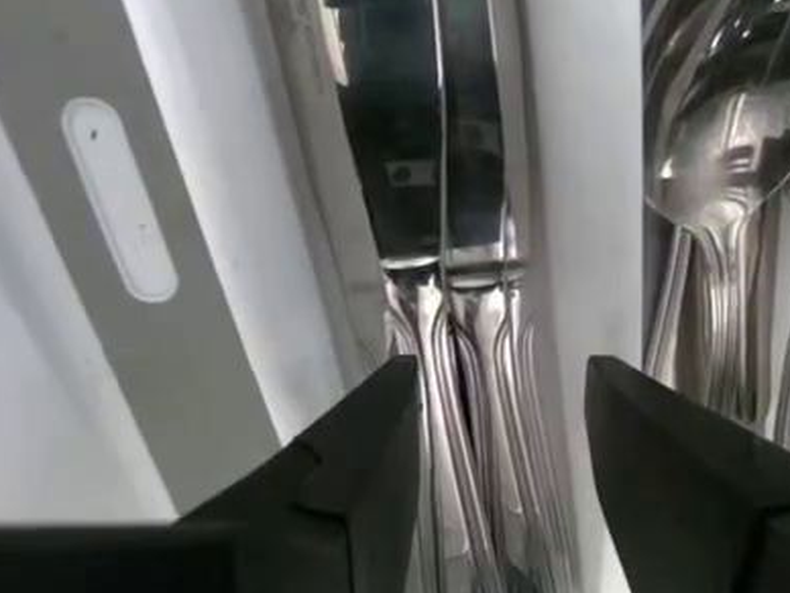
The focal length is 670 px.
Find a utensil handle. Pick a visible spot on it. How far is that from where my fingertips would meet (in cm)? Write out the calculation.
Where the fingertips would meet: at (505, 399), depth ≈ 10.9 cm
Utensil handle: at (518, 483), depth ≈ 15.1 cm
Ahead = object depth - fingertip depth = 15.1 - 10.9 = 4.2 cm
Right of the fingertips ≈ 0.7 cm
Down from the fingertips ≈ 2.6 cm
Total distance = √(ahead² + right² + down²) = √(4.2² + 0.7² + 2.6²) = 5.0 cm
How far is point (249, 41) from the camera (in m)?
0.106
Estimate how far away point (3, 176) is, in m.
0.125
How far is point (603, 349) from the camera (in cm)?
12.6
